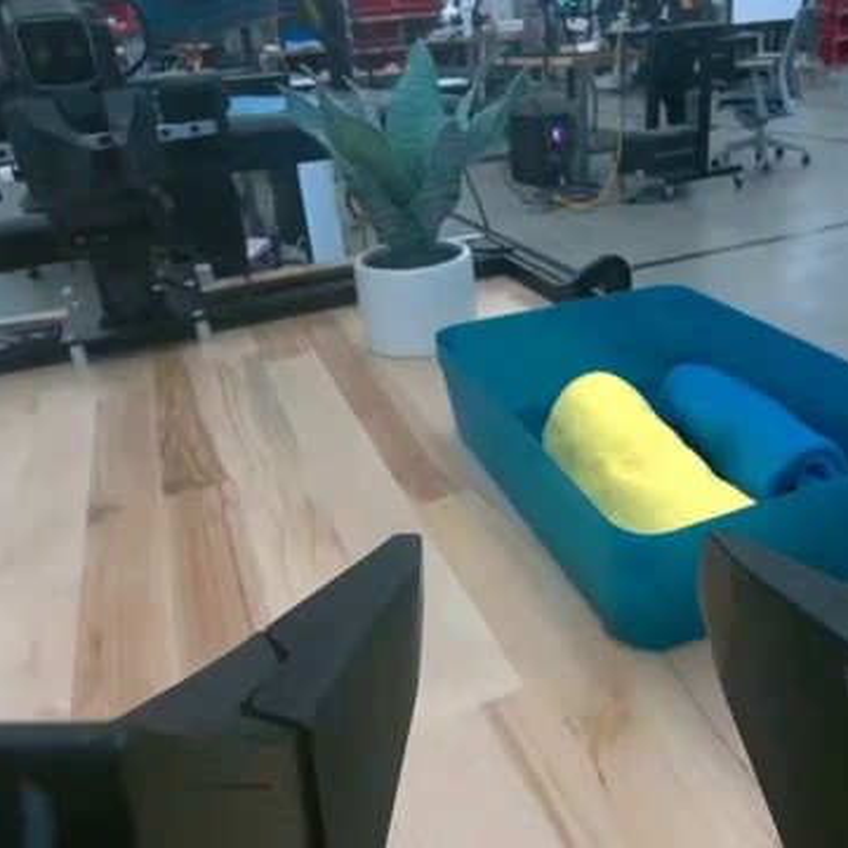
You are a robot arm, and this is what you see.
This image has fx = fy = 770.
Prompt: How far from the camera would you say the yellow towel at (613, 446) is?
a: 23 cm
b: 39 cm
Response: b

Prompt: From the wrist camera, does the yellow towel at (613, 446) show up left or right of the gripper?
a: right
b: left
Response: a

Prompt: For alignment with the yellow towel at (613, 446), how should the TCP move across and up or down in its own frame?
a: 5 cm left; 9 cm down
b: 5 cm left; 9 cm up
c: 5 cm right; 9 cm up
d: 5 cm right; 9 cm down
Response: d

